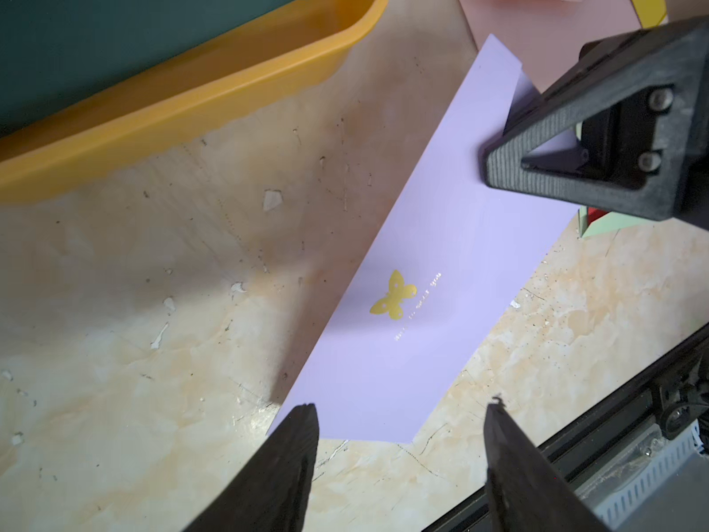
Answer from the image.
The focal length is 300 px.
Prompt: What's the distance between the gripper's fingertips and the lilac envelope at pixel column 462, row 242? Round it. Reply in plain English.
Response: From the end effector fingertips to the lilac envelope at pixel column 462, row 242 it is 9cm.

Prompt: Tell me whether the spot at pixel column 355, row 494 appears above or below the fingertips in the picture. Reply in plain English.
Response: In the picture, the spot at pixel column 355, row 494 is below the fingertips.

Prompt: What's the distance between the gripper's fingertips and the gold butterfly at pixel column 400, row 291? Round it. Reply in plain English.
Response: From the end effector fingertips to the gold butterfly at pixel column 400, row 291 it is 7cm.

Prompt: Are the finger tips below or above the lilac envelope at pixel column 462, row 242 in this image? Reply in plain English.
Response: The finger tips appear below the lilac envelope at pixel column 462, row 242 in the image.

